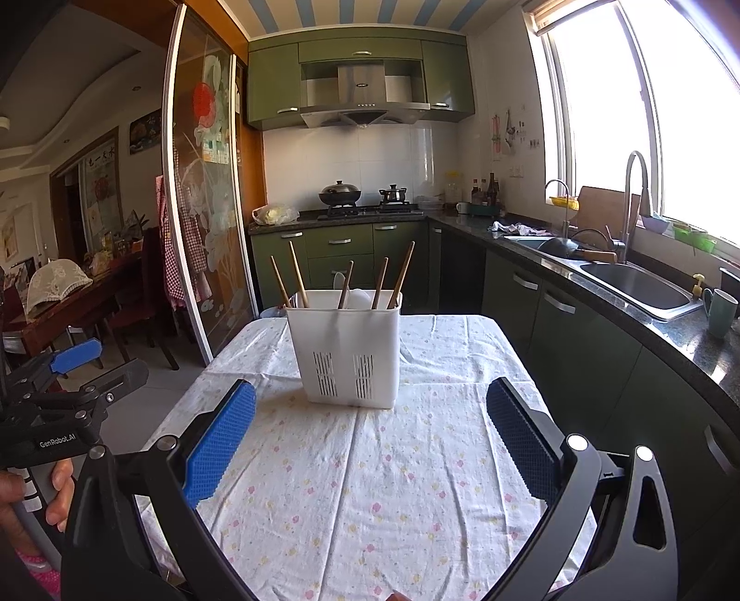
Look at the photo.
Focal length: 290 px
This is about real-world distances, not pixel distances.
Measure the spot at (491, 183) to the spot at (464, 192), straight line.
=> about 501mm
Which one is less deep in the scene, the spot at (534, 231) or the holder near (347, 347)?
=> the holder near (347, 347)
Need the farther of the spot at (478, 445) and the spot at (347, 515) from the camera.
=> the spot at (478, 445)
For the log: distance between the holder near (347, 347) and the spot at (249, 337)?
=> about 351mm
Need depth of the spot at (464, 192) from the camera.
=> about 2277mm
